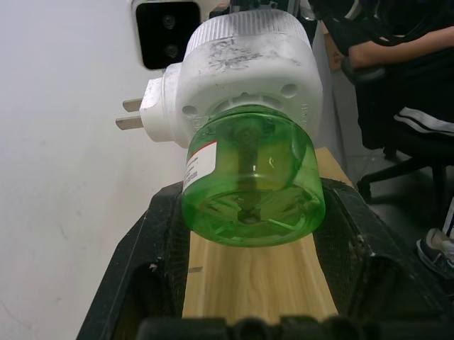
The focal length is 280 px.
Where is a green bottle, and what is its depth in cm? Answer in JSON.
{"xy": [252, 194], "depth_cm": 7.2}
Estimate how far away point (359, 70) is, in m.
0.84
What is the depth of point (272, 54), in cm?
9.0
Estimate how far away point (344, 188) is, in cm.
8.2
